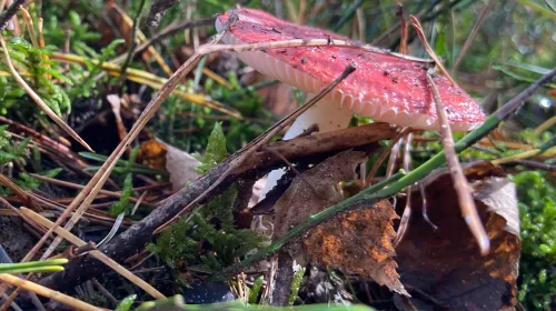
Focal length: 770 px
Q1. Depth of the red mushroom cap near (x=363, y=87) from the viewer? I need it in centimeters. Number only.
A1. 16.2

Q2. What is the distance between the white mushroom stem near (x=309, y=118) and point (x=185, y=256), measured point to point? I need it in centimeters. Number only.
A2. 4.9

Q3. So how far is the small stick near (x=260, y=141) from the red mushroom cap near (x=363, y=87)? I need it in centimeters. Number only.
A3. 2.6

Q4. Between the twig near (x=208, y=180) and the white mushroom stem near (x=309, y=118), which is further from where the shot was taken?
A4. white mushroom stem

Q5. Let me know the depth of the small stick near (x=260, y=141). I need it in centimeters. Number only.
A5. 16.9

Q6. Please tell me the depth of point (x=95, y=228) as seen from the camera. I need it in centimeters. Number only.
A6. 18.2

